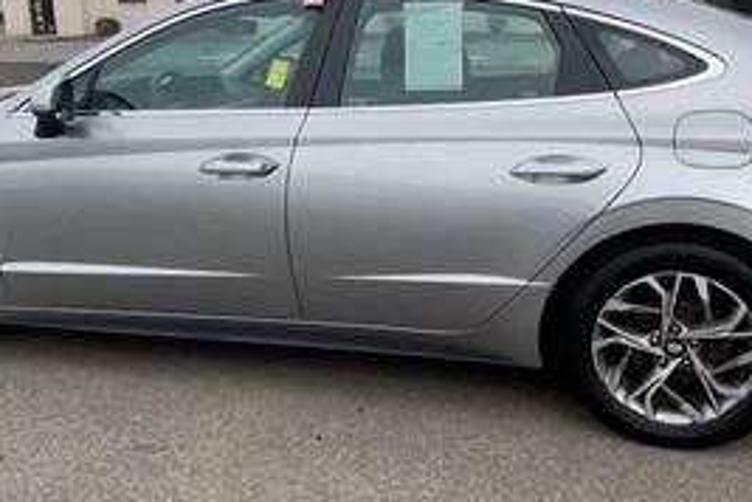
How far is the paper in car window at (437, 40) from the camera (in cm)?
321.5
